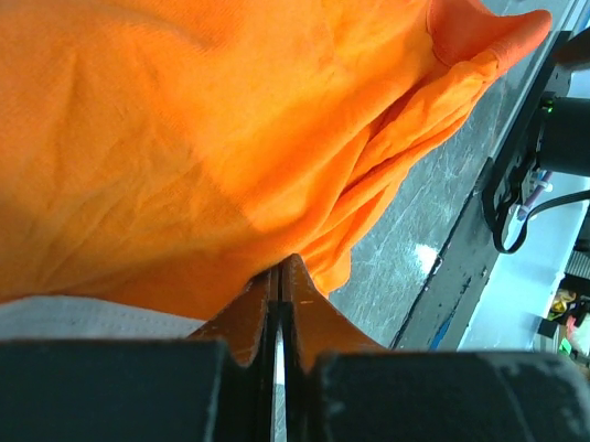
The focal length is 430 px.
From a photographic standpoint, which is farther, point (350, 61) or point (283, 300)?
point (350, 61)

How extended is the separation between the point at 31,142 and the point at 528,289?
0.619 m

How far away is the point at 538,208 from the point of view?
39.8cm

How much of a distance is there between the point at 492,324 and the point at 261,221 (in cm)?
40.3

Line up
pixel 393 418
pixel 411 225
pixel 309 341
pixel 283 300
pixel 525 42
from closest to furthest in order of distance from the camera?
pixel 393 418, pixel 309 341, pixel 283 300, pixel 525 42, pixel 411 225

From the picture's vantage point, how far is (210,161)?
112 millimetres

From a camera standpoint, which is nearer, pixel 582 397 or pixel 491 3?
pixel 582 397

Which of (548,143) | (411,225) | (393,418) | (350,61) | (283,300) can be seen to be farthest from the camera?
(548,143)

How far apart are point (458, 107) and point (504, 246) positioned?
205 mm

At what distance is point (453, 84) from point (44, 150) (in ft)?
0.469

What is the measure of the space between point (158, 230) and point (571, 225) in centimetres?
81.1

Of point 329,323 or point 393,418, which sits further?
point 329,323

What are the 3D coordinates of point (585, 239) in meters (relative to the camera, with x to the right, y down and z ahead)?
(2.279, 0.147, 3.423)

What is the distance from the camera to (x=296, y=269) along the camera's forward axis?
12.6 centimetres

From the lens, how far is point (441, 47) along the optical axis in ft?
0.604

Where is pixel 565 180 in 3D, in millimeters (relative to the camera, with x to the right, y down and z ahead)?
(303, -46, 487)

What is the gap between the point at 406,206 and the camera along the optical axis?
235 millimetres

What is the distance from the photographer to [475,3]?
18.5 cm

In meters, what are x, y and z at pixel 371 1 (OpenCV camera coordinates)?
(0.026, -0.076, 0.147)

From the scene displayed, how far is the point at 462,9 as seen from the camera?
18.3cm

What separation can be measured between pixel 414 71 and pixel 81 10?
12.8 centimetres

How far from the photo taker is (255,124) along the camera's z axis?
121 mm

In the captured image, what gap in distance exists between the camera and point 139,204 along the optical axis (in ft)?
0.335
